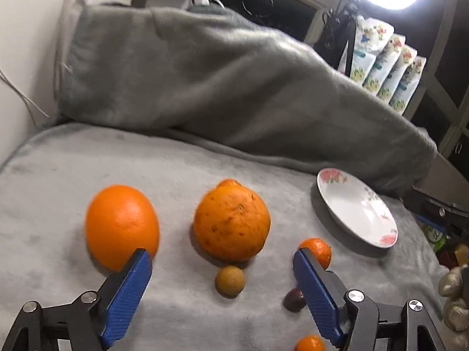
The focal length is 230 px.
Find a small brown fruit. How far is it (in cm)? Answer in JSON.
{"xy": [230, 280], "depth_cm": 17.8}
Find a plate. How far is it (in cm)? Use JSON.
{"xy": [357, 213], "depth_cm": 34.5}
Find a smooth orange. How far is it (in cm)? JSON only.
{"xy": [122, 226], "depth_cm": 14.9}
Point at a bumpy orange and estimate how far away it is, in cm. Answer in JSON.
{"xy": [232, 220], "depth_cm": 18.9}
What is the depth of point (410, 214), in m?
0.437
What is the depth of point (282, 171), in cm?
37.5
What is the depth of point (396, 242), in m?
0.325
